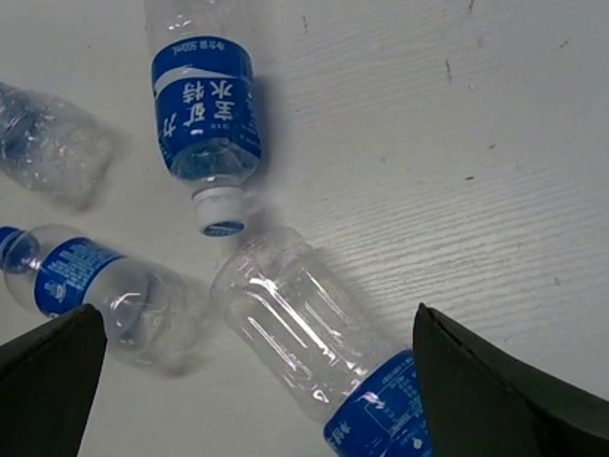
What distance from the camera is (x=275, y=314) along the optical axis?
0.344m

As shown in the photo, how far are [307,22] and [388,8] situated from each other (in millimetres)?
54

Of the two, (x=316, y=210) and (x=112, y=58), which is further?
(x=112, y=58)

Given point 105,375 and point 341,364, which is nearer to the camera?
point 341,364

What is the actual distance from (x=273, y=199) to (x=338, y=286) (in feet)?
0.239

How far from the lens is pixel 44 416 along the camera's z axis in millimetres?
111

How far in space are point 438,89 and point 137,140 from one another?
0.212 metres

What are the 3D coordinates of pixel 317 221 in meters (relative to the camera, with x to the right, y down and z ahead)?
(0.008, -0.004, 0.358)

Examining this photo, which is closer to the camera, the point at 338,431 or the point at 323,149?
the point at 338,431

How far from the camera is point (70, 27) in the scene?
0.466 meters

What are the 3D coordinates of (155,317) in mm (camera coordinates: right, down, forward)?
(-87, 52, 331)

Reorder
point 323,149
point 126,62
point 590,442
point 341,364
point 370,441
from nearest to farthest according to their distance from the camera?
point 590,442 < point 370,441 < point 341,364 < point 323,149 < point 126,62

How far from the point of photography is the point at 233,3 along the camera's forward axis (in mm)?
391

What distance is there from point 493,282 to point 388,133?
0.109 meters

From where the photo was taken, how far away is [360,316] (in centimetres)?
33.3

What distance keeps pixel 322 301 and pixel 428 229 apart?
7.4 centimetres

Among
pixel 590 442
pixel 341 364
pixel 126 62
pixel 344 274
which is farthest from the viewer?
pixel 126 62

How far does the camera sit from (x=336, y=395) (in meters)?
0.312

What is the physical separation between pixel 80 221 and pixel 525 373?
0.380 metres

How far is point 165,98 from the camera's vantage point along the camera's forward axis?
0.341 meters

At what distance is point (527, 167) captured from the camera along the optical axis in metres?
0.325

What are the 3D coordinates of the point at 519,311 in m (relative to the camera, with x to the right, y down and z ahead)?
(0.114, 0.044, 0.309)

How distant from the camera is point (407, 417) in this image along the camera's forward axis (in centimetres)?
26.3
